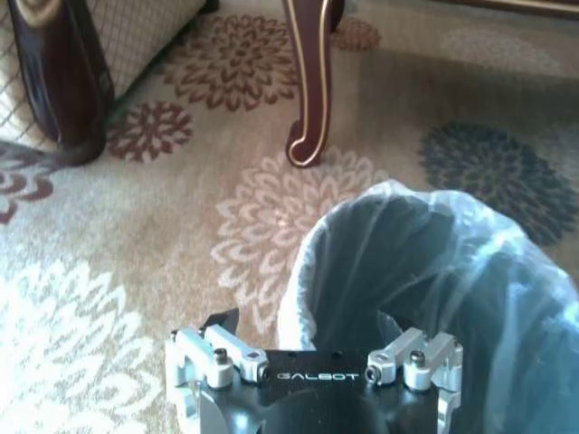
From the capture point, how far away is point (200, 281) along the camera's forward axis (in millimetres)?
567

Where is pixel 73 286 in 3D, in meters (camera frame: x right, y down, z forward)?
(-0.408, 0.097, 0.546)

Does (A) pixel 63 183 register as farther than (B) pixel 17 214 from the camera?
Yes

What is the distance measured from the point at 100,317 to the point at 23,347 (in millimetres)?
112

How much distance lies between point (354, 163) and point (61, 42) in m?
0.67

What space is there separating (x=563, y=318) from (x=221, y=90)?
0.92 m

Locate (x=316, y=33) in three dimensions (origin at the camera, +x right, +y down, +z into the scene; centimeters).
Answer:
(4.9, -27.8, 59.0)

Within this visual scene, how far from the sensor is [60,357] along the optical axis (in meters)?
0.48

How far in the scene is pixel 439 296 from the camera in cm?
34.2

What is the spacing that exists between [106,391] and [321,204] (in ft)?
1.61

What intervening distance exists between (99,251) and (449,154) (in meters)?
0.88

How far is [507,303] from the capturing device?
0.930ft

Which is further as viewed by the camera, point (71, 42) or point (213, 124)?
point (213, 124)

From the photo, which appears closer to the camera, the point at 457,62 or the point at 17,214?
the point at 17,214

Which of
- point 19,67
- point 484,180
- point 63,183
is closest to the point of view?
point 19,67

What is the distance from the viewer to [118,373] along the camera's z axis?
1.531 feet

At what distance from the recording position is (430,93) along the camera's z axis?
39.25 inches

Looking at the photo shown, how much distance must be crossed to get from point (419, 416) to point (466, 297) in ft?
0.83

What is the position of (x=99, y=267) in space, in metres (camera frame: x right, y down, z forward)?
(-0.376, 0.074, 0.572)

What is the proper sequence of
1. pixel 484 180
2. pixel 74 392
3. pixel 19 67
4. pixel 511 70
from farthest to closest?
pixel 511 70 > pixel 484 180 > pixel 19 67 > pixel 74 392

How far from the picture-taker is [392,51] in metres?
1.18

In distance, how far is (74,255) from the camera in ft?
1.92

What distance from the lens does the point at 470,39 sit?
4.265 ft
